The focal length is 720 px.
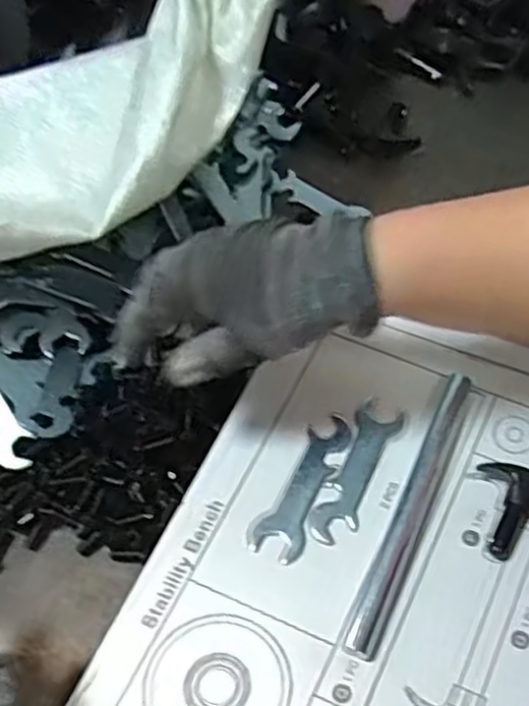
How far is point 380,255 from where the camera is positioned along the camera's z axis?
0.337 m

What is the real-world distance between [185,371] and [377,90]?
1.171ft

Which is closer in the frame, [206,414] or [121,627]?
[121,627]

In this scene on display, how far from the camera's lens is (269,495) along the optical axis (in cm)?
40.6

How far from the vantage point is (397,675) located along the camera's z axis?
342 millimetres

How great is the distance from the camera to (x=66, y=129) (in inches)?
18.56

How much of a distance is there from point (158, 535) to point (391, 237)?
0.695 ft

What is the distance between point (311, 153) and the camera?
601 mm

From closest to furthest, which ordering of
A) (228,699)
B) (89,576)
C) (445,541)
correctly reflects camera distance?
(228,699), (445,541), (89,576)

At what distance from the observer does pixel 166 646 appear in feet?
1.194

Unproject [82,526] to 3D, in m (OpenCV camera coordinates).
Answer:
(-0.106, 0.103, 0.428)

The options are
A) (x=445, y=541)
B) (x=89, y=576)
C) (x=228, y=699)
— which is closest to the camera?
(x=228, y=699)

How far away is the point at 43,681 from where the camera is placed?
1.271 ft

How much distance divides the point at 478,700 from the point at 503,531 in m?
0.091

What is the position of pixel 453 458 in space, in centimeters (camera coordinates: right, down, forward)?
(11.1, 6.2, 41.0)

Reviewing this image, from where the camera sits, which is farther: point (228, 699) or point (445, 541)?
point (445, 541)

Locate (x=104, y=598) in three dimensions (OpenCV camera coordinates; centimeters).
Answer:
(-9.2, 14.2, 41.3)

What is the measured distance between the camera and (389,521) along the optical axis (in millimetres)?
391

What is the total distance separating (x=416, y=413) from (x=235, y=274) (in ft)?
0.500

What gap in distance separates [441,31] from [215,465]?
1.367 ft

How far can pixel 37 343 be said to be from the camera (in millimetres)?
481

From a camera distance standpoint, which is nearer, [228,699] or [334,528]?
[228,699]

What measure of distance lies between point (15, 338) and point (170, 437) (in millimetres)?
124
